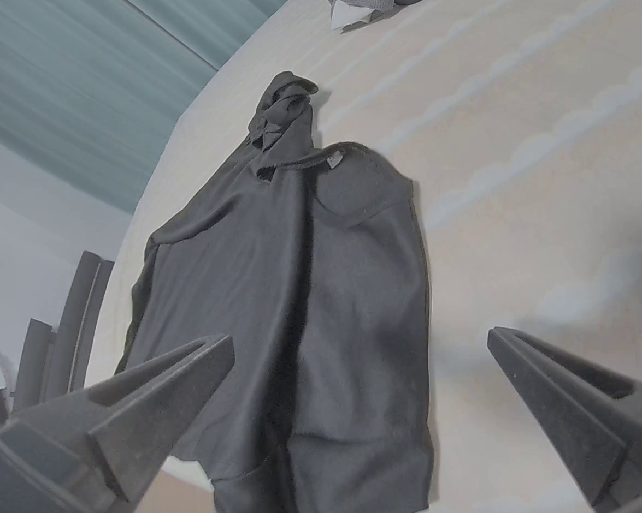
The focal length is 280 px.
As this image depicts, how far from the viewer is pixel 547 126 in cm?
11.3

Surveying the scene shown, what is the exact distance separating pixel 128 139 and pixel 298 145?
2.06 metres

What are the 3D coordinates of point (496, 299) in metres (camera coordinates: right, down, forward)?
(0.079, 0.023, 0.116)

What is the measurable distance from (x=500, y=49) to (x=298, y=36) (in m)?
0.48

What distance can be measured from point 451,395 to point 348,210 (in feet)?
0.43

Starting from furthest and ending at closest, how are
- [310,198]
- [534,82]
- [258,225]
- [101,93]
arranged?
[101,93] > [258,225] > [310,198] > [534,82]

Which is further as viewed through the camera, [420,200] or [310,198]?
[310,198]

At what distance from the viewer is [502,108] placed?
0.14 m

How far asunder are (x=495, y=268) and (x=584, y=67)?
13.5 cm

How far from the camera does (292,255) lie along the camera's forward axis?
0.704 feet

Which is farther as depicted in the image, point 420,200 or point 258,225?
point 258,225

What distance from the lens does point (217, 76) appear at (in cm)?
108.9

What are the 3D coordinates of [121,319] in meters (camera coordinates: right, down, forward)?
(-0.455, 0.160, 0.591)

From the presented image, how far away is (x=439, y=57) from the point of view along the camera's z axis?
0.605 feet

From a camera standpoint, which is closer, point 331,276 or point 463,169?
point 463,169

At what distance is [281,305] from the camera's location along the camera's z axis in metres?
0.20

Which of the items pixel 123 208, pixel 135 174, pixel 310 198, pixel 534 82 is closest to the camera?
pixel 534 82

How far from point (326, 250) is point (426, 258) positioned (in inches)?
2.95

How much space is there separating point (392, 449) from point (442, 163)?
0.517 ft

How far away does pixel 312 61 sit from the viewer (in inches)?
13.96

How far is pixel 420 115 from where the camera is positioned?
0.595ft

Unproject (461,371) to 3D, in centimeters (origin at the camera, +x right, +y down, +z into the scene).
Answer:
(6.2, 5.4, 11.8)

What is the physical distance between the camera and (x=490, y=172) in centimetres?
13.3
